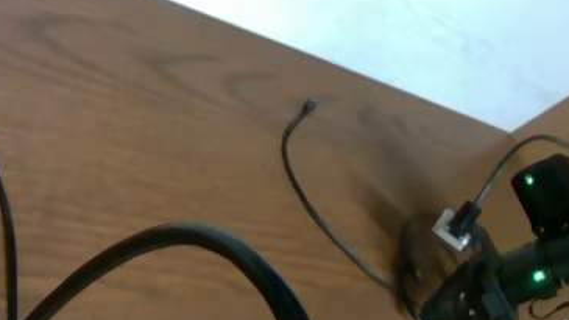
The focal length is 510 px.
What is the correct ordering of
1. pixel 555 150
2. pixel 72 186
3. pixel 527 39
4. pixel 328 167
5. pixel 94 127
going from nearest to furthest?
pixel 72 186 → pixel 94 127 → pixel 328 167 → pixel 527 39 → pixel 555 150

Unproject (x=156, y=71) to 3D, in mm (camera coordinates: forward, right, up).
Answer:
(548, -131, 91)

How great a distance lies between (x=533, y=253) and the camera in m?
0.490

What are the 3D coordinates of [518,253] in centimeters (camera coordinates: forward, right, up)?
(50.2, 24.5, -9.7)

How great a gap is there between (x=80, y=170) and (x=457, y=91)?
726 mm

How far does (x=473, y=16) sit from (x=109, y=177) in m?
0.586

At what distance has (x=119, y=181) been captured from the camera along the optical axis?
1.482 ft

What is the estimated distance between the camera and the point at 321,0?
67.4cm

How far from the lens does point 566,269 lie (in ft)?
1.546

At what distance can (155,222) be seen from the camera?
45.2cm

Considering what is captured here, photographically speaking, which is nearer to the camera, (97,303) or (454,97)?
(97,303)

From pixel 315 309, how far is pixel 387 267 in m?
0.146

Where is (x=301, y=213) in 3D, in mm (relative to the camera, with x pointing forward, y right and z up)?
(573, 21, -60)

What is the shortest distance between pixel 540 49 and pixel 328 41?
1.379 ft

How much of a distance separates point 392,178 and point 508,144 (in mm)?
532

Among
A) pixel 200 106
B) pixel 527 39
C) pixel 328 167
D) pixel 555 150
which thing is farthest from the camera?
pixel 555 150

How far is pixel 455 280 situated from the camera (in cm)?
52.8

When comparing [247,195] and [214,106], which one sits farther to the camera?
[214,106]

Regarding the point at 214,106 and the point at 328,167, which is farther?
the point at 328,167

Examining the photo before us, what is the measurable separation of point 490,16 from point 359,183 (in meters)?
0.350

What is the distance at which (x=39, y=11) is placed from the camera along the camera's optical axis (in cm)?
49.5

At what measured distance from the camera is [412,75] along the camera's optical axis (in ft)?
2.839

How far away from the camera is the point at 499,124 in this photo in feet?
3.636
